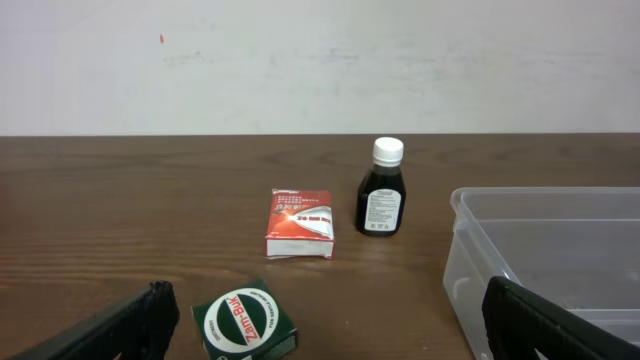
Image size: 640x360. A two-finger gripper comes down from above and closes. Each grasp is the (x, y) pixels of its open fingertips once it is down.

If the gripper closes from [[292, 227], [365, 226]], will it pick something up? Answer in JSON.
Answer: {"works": false, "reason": "finger_hits_object"}

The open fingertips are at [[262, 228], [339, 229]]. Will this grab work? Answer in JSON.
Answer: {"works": true}

